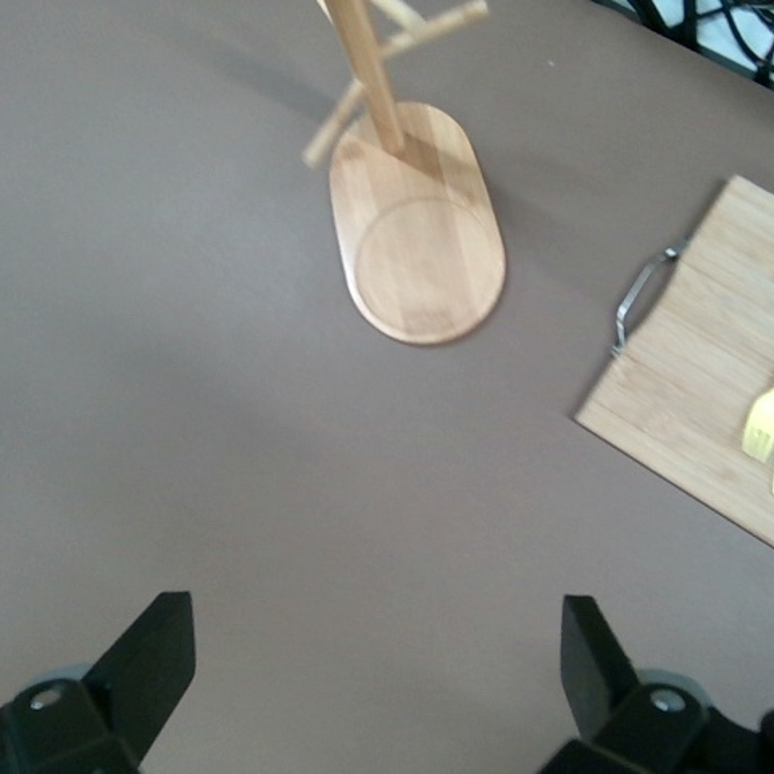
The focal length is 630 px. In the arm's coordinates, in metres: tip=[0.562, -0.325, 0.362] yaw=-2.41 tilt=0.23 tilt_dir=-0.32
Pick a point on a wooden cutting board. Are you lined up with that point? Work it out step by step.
Wooden cutting board: pixel (671, 402)
Going straight down, the gripper lands at: (457, 515)
Offset right in the picture ≈ 0.174 m
Offset up in the picture ≈ 0.089 m
Picture right, in the arm's axes = (cos(yaw), sin(yaw)) = (cos(-2.41), sin(-2.41)) = (-0.744, -0.668)
Picture up, in the arm's axes = (-sin(yaw), cos(yaw)) = (0.668, -0.744)
Move = offset right × picture right + offset up × picture up = 0.174 × (-0.744, -0.668) + 0.089 × (0.668, -0.744) = (-0.070, -0.182) m
New position = tip + move = (0.562, -0.325) + (-0.070, -0.182) = (0.492, -0.507) m
Length of the move = √((-0.070)² + (-0.182)²) = 0.195 m
Lined up (within 0.02 m)? 0.195 ≥ 0.02, so no
